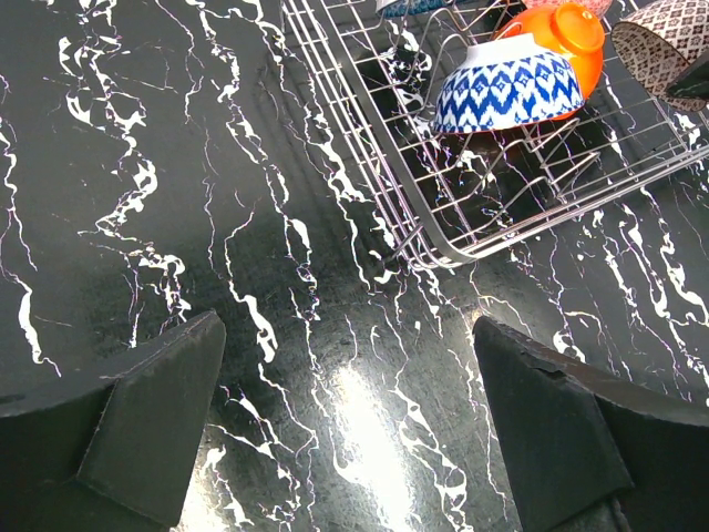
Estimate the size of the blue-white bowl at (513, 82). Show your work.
True size ≈ 9.7 cm
Edge pixels: (438, 98), (572, 68)
Size in pixels = √((572 - 438)² + (98 - 68)²) = 137 px
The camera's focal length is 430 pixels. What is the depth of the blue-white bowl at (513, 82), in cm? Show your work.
Distance = focal length × true size / size in pixels = 430 × 9.7 / 137 = 30.4 cm
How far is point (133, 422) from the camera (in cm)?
9.0
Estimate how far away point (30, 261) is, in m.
0.295
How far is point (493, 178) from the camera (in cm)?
41.8
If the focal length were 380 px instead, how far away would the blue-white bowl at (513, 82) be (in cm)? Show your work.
Distance = focal length × true size / size in pixels = 380 × 9.7 / 137 = 26.9 cm
